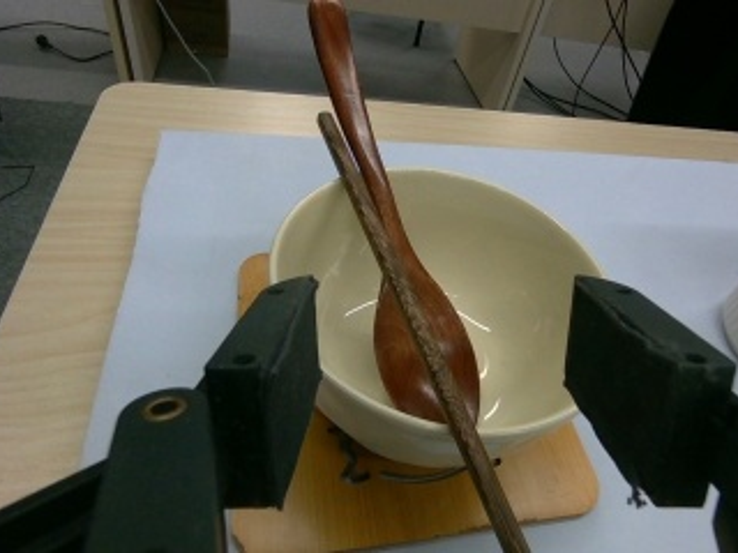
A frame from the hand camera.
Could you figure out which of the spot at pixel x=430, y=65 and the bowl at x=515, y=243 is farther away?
The spot at pixel x=430, y=65 is deeper.
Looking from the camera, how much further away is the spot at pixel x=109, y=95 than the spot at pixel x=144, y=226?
Around 12 centimetres deeper.
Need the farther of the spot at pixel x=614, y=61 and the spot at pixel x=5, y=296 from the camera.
It's the spot at pixel x=614, y=61.
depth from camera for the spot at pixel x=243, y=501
Looks like 7 centimetres.
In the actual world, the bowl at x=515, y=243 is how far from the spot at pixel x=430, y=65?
Close to 207 centimetres.
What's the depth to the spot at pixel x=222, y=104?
Depth: 39 centimetres.
